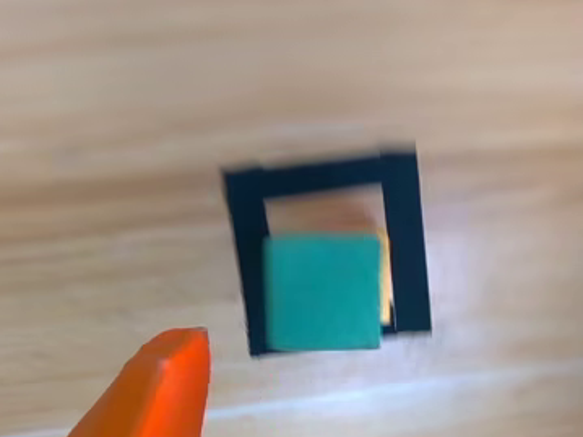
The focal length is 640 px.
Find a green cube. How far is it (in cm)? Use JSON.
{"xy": [322, 273], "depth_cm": 28.9}
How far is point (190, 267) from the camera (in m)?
0.343
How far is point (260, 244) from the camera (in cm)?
34.3
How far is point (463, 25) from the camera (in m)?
0.327
